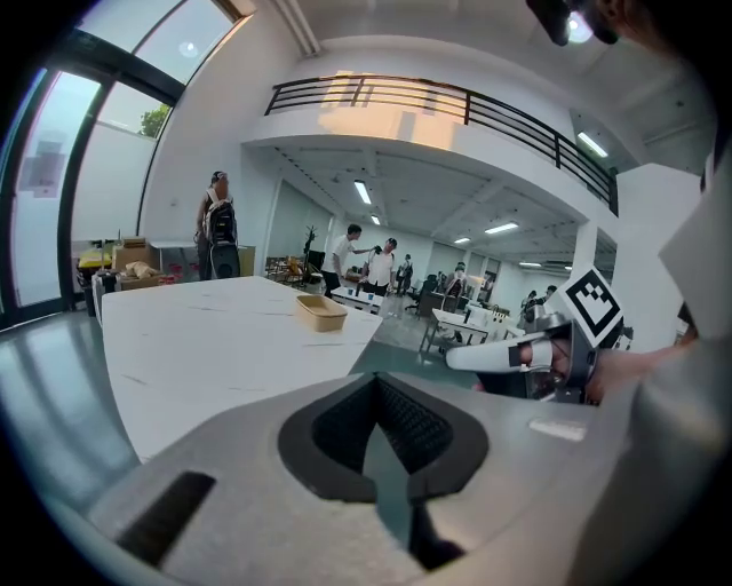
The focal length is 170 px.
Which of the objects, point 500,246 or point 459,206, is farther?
point 500,246

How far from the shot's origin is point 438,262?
4837 millimetres

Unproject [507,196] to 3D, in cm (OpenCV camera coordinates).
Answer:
(251.3, -173.4, 244.2)

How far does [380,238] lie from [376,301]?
348.9cm

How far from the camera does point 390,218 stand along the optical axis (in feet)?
15.798

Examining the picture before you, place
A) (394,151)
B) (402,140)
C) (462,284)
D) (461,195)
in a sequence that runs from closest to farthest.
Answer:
(402,140) < (394,151) < (461,195) < (462,284)

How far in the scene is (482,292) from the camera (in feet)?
15.190

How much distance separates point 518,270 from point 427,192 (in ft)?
12.437

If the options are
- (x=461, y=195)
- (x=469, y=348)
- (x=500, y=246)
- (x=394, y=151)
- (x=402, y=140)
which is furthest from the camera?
(x=500, y=246)

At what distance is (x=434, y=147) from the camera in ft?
5.301

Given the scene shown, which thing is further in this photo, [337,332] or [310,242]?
[310,242]

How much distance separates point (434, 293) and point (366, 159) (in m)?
3.253

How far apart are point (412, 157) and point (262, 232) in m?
3.173

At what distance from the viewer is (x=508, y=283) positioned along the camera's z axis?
4.465m

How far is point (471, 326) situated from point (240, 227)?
3947 millimetres

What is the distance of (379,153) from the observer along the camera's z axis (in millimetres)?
2420

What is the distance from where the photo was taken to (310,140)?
1906mm

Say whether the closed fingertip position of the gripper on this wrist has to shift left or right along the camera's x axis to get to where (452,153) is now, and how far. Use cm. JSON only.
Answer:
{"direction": "right", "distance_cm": 97.3}

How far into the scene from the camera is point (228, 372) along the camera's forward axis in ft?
0.745

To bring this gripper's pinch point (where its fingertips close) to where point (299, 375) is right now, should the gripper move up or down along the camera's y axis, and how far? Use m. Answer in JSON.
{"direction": "down", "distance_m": 0.100}

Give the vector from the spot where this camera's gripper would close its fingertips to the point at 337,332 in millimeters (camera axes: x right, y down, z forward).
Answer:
(-101, 68, 375)

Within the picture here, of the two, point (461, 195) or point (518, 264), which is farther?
point (518, 264)

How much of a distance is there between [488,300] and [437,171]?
3.989 meters

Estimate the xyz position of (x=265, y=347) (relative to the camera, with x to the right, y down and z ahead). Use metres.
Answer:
(-0.223, 0.122, 0.328)

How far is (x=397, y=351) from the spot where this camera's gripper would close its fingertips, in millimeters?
1972

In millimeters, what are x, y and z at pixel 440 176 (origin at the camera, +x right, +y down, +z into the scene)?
(1268, -2046, 2647)

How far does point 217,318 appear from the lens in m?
0.362
